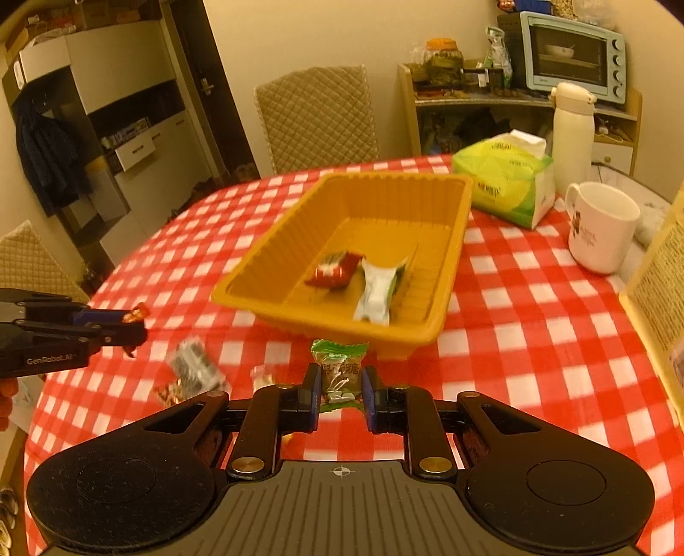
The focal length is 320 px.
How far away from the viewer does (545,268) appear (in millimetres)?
314

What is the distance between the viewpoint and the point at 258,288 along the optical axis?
1.100ft

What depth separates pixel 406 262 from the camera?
33.9cm

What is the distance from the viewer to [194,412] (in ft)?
0.268

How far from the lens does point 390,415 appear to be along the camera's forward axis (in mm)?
92

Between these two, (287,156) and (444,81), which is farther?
(287,156)

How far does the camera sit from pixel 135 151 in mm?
1806

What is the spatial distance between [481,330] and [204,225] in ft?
1.744

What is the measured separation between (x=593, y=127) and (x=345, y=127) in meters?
0.939

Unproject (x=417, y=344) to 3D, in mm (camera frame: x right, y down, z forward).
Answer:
(50, 33, 209)

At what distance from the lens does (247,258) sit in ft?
1.084

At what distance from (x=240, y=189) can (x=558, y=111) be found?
642 mm

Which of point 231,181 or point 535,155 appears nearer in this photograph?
point 535,155

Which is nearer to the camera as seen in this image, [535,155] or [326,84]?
[535,155]

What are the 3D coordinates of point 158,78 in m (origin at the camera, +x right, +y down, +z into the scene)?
(-1.682, -1.985, 2.045)

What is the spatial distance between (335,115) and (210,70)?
2.379 metres

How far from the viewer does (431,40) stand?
861 mm
